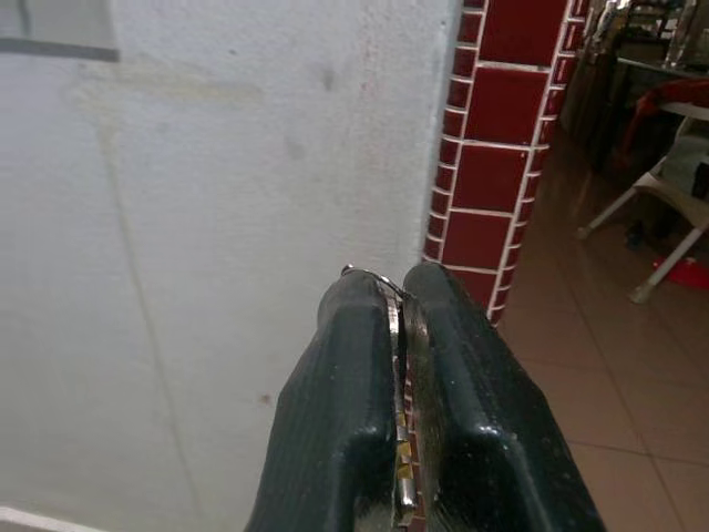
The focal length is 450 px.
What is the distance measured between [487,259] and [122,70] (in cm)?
34.0

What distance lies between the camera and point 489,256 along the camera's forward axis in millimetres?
363

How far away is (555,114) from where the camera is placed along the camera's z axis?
0.306m

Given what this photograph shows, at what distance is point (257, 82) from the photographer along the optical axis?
35.9 cm

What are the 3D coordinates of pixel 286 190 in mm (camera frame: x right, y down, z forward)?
(-61, -65, 400)

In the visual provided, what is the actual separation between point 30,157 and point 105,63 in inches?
5.36

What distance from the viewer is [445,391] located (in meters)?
0.063

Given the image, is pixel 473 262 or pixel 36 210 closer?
pixel 473 262

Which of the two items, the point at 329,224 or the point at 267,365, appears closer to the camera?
the point at 329,224

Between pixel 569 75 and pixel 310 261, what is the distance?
259 mm

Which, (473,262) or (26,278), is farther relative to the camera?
(26,278)

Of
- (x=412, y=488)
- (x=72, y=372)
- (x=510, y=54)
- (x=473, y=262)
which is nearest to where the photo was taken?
(x=412, y=488)

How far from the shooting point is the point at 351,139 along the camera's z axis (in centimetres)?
36.7

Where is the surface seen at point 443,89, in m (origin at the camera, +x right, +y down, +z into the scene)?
(0.066, -0.130, 0.335)

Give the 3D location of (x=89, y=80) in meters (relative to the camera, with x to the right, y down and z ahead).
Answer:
(-0.226, -0.156, 0.381)

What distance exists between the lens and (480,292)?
15.03 inches

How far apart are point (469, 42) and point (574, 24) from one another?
6.3cm

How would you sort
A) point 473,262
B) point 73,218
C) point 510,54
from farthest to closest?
point 73,218 → point 473,262 → point 510,54

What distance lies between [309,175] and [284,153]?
2.8 centimetres

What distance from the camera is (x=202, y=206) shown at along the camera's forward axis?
42.3 centimetres

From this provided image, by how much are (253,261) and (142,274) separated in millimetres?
130

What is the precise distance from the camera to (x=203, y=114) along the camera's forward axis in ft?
1.244

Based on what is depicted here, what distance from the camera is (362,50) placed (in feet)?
1.095
